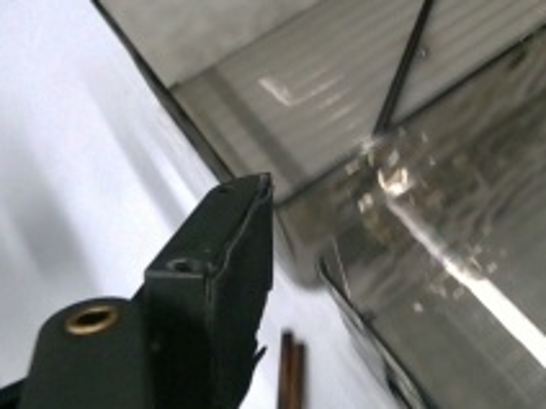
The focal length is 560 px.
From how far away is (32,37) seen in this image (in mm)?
373

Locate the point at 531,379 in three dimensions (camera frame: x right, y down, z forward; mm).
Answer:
(97, 67, 202)

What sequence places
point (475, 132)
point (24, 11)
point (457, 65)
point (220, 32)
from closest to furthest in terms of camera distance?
point (475, 132), point (457, 65), point (220, 32), point (24, 11)

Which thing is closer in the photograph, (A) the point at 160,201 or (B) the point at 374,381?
(B) the point at 374,381

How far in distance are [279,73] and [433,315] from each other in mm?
159

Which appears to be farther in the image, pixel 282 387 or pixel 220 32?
pixel 220 32

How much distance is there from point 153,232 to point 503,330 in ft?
0.539

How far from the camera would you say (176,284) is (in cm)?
7.1

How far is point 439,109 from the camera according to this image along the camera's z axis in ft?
0.610

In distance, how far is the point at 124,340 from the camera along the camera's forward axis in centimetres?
6.7

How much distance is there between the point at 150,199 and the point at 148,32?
0.085 m

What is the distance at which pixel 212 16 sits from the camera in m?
0.304

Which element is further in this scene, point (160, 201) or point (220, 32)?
point (220, 32)

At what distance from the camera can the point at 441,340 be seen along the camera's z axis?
8.58 inches

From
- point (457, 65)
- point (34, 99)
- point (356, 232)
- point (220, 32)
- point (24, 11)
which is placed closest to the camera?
point (356, 232)

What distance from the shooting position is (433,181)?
186 millimetres

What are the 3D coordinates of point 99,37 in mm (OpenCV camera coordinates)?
(-106, -104, 361)

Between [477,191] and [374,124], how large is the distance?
8.0cm

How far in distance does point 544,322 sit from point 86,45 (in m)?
0.303

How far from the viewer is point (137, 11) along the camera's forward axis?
27.9cm

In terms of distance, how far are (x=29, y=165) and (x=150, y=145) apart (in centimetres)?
6.6

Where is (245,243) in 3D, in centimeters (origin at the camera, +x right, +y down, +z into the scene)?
(-0.4, 0.6, 8.4)

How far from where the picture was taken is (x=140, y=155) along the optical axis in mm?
304
